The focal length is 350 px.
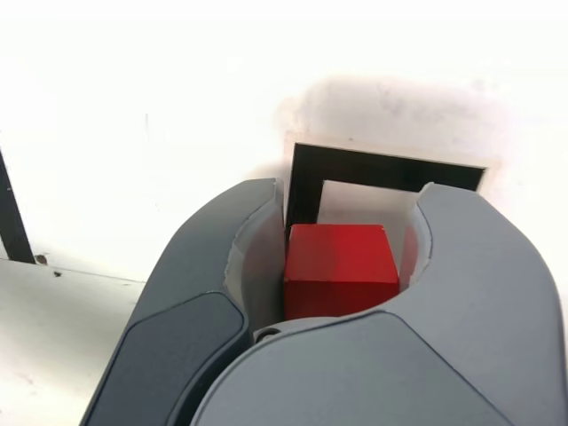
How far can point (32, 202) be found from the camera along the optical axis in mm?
215

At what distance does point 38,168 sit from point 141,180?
6.4 cm

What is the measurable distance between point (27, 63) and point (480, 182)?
0.240 meters

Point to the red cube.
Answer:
(341, 266)

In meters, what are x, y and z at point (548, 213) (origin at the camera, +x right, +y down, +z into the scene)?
(0.140, 0.000, 0.180)

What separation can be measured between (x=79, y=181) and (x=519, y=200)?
0.245 metres

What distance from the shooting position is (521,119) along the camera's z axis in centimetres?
16.0

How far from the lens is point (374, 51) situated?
0.155 meters

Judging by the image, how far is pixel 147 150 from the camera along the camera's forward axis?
0.621 feet

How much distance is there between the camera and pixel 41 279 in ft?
0.805

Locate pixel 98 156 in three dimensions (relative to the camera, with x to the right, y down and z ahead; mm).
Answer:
(-104, -32, 195)

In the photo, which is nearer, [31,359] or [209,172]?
[209,172]

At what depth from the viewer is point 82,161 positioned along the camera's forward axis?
19.7 cm

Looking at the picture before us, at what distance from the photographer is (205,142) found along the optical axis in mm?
184

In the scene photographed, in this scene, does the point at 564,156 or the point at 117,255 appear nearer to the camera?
the point at 564,156

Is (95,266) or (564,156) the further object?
(95,266)

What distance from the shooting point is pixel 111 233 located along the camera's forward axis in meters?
0.219

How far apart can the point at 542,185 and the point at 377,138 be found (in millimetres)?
88
